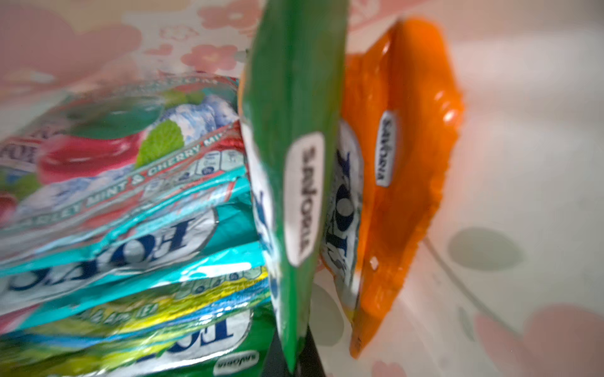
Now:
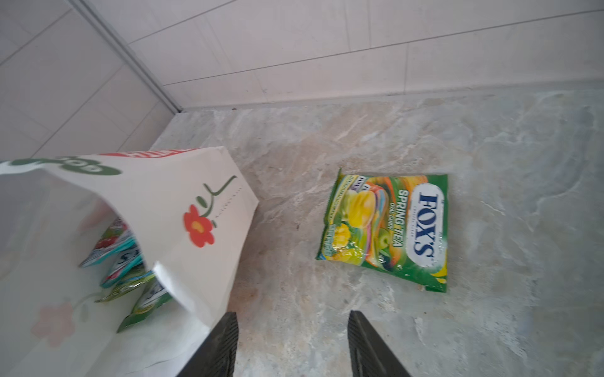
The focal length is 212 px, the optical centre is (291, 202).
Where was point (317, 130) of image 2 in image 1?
hidden
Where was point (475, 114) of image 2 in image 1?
out of view
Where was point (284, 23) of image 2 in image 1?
out of view
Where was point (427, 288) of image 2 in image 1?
out of view
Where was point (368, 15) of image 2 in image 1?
out of view
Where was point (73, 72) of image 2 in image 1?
out of view
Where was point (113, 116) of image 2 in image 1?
out of view
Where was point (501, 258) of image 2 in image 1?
out of view
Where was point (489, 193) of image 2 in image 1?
out of view
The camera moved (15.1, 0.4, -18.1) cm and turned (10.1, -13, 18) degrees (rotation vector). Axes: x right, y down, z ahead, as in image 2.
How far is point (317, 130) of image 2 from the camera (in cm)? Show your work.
In image 1: hidden, so can't triangulate
Estimated depth ≈ 43.0 cm
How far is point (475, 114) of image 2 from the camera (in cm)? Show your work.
In image 1: out of view, so can't triangulate
Estimated depth ≈ 32.0 cm
